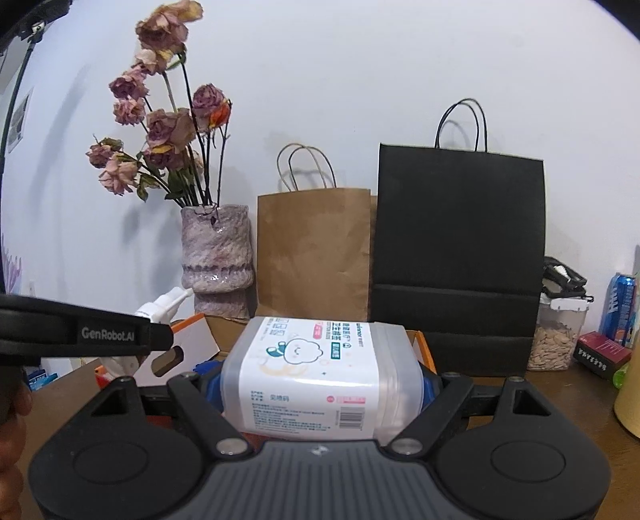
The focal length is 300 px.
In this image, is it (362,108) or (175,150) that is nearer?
(175,150)

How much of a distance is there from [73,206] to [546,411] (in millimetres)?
1163

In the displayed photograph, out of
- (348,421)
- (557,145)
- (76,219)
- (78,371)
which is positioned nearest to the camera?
(348,421)

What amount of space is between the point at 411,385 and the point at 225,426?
6.1cm

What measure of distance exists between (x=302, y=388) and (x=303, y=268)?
0.39m

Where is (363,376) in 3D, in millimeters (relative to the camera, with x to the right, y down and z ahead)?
(14, 29, 94)

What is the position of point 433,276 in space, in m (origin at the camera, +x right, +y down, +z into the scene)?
(0.152, -0.017, 0.385)

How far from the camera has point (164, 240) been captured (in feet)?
2.06

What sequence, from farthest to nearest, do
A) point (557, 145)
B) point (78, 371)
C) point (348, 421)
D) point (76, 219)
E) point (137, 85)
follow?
point (76, 219)
point (557, 145)
point (78, 371)
point (137, 85)
point (348, 421)

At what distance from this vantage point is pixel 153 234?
0.63 metres

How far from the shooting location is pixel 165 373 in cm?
32.7

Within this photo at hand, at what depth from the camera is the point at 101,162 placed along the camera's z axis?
0.45 metres

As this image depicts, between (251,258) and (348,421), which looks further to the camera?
(251,258)

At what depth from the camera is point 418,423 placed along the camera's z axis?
2.57 inches

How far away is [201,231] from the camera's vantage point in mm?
447

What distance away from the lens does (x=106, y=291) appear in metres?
0.73

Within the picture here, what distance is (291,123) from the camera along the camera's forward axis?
496 mm

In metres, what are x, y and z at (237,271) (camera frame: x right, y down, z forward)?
(-0.142, -0.030, 0.486)

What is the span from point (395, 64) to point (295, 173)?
0.29 m

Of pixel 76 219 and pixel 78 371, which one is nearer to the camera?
pixel 78 371

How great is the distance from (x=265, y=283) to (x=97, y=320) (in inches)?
16.51

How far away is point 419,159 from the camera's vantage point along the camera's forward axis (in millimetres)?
366

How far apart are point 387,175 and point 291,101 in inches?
10.66
